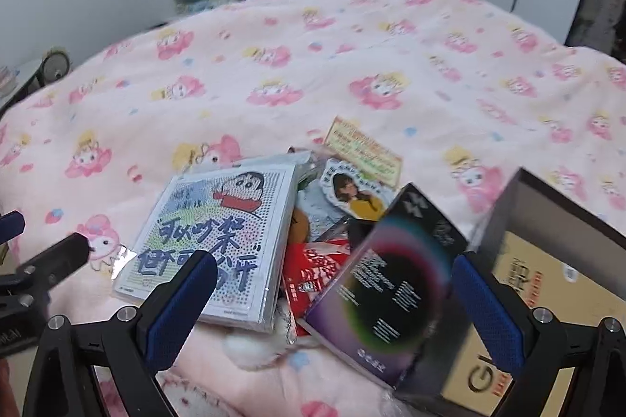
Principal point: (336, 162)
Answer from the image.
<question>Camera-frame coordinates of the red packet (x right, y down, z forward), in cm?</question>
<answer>(-2.2, 9.5, 25.6)</answer>
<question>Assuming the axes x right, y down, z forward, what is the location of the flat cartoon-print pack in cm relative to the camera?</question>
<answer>(-10.3, 6.5, 23.4)</answer>
